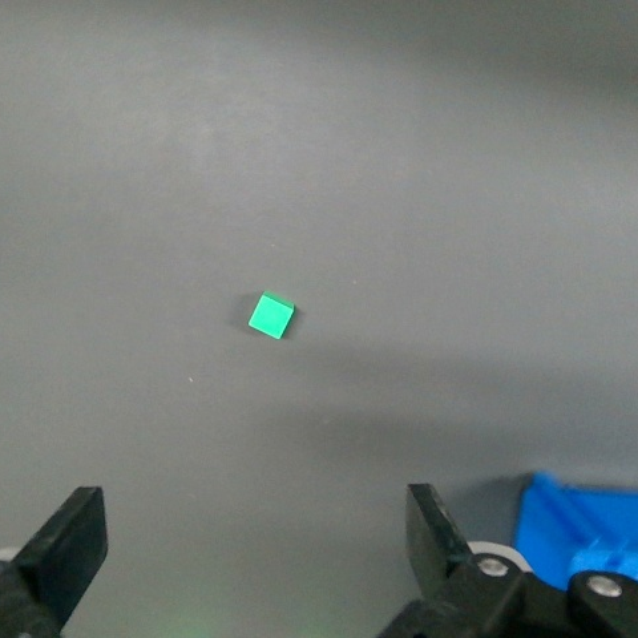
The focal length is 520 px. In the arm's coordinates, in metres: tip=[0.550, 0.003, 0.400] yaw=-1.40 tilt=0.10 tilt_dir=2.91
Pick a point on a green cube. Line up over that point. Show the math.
Green cube: pixel (273, 315)
Going straight down, the gripper lands at: (295, 314)
Gap right in the picture ≈ -0.022 m
Gap up in the picture ≈ 0.005 m
Picture right, in the arm's axes = (cos(yaw), sin(yaw)) = (cos(-1.40), sin(-1.40)) = (0.170, -0.985)
Picture up, in the arm's axes = (-sin(yaw), cos(yaw)) = (0.985, 0.170)
Move = gap right · picture right + gap up · picture up = -0.022 · (0.170, -0.985) + 0.005 · (0.985, 0.170) = (0.001, 0.023) m
New position = tip + move = (0.550, 0.003) + (0.001, 0.023) = (0.551, 0.026) m
Distance to move = √(0.001² + 0.023²) = 0.023 m
Lined up already (within 0.02 m)? 0.023 ≥ 0.02, so no
